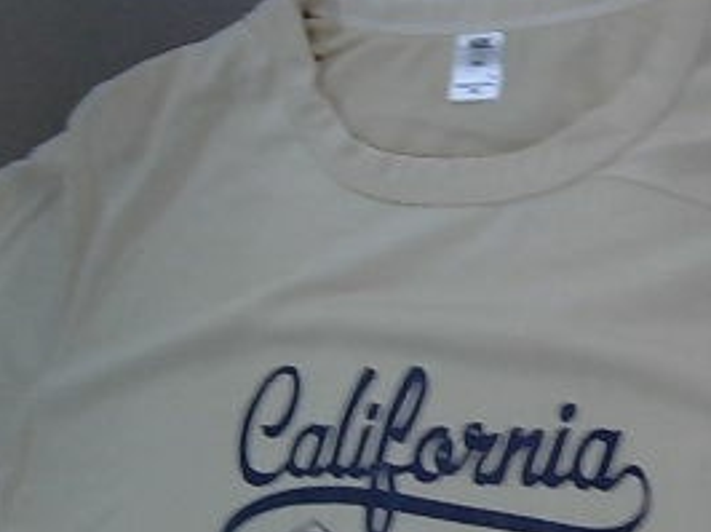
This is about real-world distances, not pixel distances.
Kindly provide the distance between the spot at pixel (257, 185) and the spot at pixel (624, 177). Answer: ~0.169 metres.
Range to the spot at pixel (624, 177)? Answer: ~0.410 metres.
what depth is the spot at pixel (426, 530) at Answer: ~0.429 metres.
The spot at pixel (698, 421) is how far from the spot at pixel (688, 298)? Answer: ~0.040 metres.
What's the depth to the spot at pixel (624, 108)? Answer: ~0.415 metres.
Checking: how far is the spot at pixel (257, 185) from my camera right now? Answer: ~0.520 metres.
